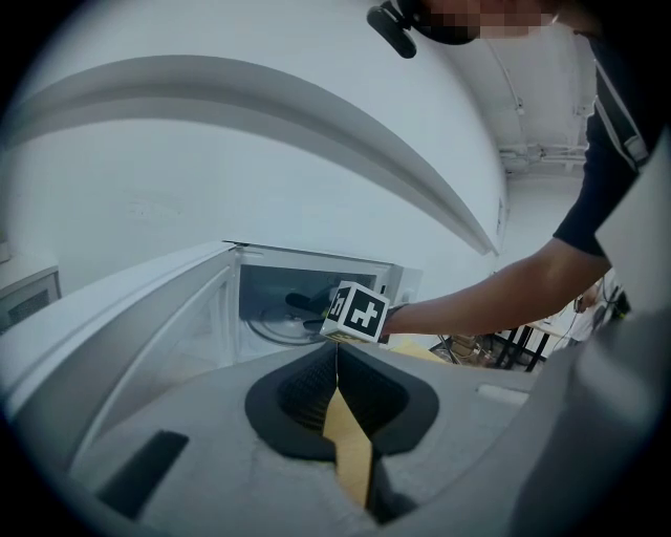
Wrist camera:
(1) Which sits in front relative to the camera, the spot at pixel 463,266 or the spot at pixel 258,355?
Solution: the spot at pixel 258,355
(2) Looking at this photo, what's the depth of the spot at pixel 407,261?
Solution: 0.924 meters
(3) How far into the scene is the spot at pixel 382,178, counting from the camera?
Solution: 0.695 meters
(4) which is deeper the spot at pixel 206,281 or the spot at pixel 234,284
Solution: the spot at pixel 234,284
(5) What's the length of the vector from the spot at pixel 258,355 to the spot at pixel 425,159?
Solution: 0.931 meters
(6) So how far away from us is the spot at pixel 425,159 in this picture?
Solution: 0.595 meters
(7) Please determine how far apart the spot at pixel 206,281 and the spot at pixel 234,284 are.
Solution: 0.109 meters
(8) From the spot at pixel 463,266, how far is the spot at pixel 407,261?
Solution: 1.148 meters
